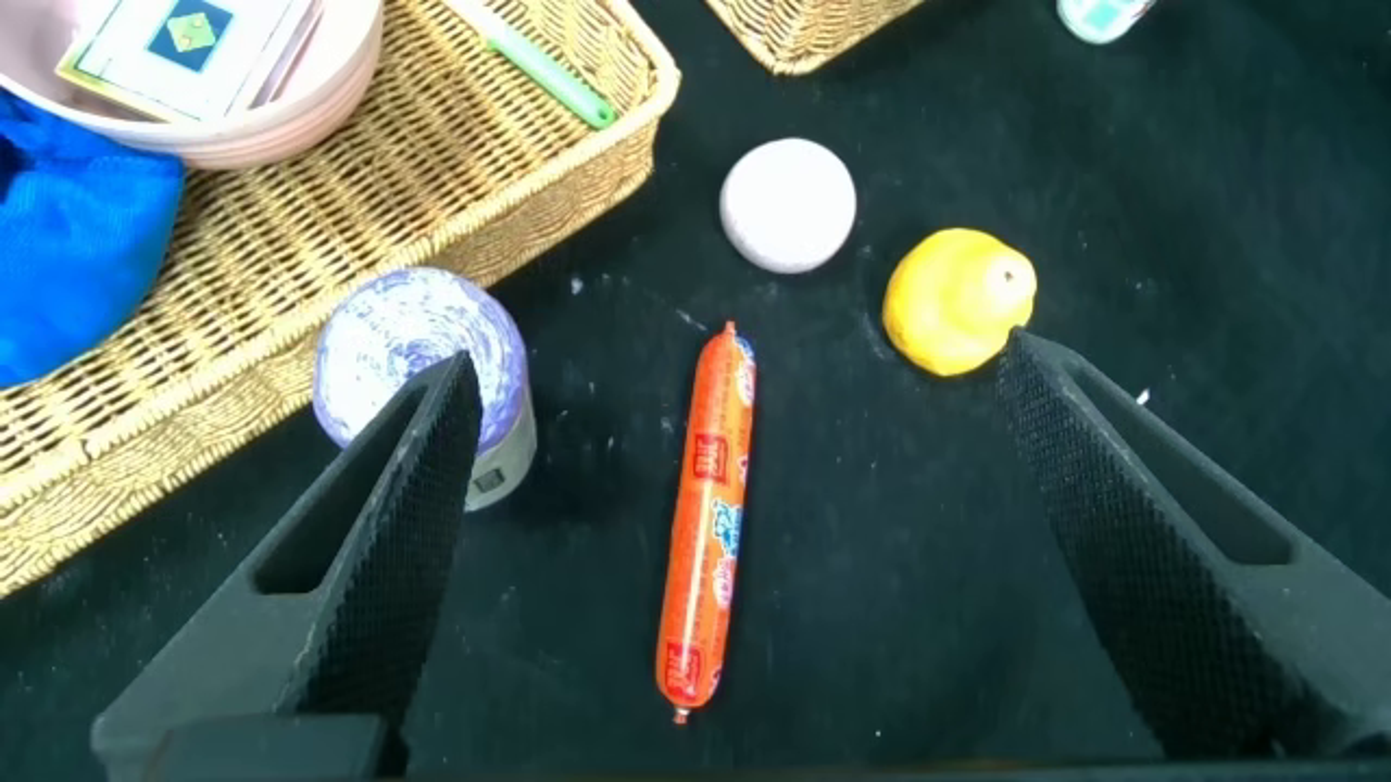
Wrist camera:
Q: For a two-finger grasp, how wide is the orange sausage at pixel (x=711, y=522)? Roughly is fine. Write numbers in words.
A: Three centimetres.
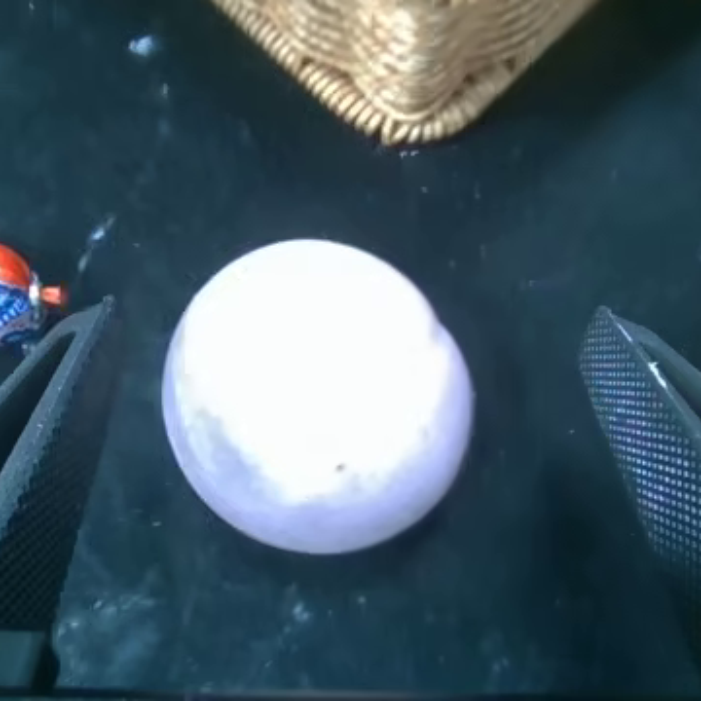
Q: For a two-finger grasp, how wide is the ball at pixel (x=320, y=421)? Roughly is fine. Write numbers in words.
A: Seven centimetres.
